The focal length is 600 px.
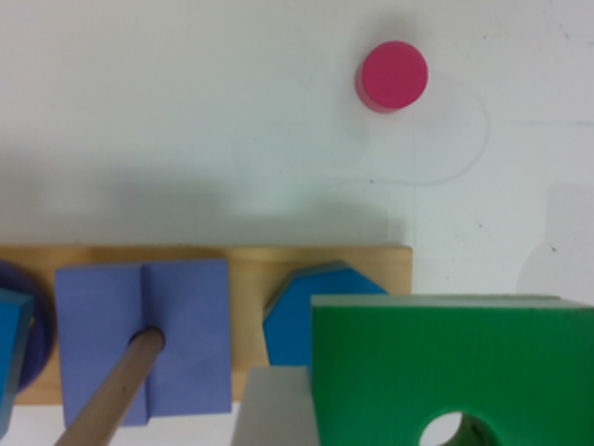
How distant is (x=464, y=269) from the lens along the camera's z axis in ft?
1.161

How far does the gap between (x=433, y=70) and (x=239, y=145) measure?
0.117 m

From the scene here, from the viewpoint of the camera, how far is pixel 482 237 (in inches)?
13.88

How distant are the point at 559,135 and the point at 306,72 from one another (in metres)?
0.149

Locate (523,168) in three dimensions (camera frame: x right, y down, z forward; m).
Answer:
(0.130, -0.031, 0.350)

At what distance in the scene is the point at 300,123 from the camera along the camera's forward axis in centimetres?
34.2

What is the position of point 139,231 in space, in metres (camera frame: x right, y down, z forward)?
(-0.089, 0.005, 0.343)

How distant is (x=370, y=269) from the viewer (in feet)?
1.097

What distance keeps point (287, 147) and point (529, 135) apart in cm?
13.9

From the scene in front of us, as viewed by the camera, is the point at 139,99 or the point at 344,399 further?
the point at 139,99

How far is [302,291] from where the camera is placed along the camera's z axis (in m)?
0.301

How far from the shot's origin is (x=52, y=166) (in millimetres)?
338

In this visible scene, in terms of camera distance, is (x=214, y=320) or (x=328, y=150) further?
(x=328, y=150)

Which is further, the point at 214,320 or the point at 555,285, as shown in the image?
the point at 555,285

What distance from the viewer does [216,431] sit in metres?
0.355

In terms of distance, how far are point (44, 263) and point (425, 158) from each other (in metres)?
0.216

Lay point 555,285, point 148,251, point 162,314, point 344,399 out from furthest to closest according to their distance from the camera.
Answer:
point 555,285 → point 148,251 → point 162,314 → point 344,399

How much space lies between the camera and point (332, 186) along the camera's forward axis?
0.346m

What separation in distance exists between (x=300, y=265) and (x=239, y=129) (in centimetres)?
8.4

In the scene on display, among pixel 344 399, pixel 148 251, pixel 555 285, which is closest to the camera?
pixel 344 399

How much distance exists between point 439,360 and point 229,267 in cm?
23.1

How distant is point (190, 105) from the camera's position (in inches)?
13.34

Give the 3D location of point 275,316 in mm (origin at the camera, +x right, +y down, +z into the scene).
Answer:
(-11, 47, 301)
